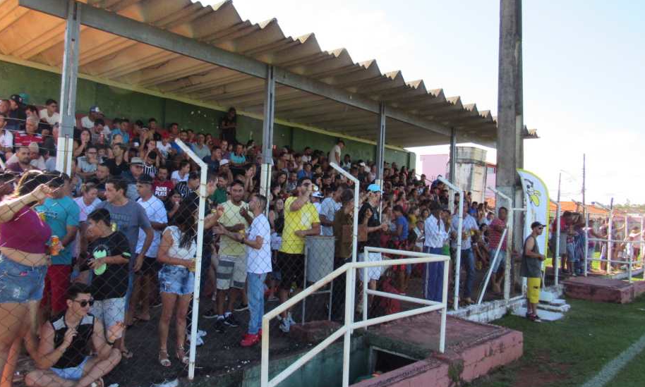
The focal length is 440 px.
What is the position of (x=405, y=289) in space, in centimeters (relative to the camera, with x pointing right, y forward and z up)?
(148, 783, -171)

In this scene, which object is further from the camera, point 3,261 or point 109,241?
point 109,241

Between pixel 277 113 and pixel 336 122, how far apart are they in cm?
197

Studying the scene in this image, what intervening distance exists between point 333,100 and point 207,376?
23.1 ft

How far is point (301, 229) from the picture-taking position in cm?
541

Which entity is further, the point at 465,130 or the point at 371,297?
the point at 465,130

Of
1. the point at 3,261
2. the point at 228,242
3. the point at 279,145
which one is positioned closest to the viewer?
the point at 3,261

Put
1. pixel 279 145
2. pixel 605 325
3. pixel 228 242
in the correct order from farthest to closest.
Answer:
pixel 279 145
pixel 605 325
pixel 228 242

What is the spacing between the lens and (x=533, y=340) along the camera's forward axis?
6405mm

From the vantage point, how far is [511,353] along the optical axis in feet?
18.0

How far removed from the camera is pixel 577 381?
4888mm

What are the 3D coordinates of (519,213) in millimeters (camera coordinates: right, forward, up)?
(4010, 8948, -400)

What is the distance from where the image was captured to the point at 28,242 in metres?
3.28

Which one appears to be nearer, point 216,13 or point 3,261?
point 3,261

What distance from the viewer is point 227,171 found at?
25.1ft

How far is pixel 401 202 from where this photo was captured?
9.83 metres

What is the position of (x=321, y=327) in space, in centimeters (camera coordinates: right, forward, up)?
(-1, 498, -152)

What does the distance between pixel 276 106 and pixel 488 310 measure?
686 centimetres

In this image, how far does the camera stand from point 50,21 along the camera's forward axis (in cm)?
638

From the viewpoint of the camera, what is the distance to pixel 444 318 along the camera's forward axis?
465 cm

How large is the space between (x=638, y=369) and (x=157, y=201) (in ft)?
19.9

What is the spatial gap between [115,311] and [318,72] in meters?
5.78

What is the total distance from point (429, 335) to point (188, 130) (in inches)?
271
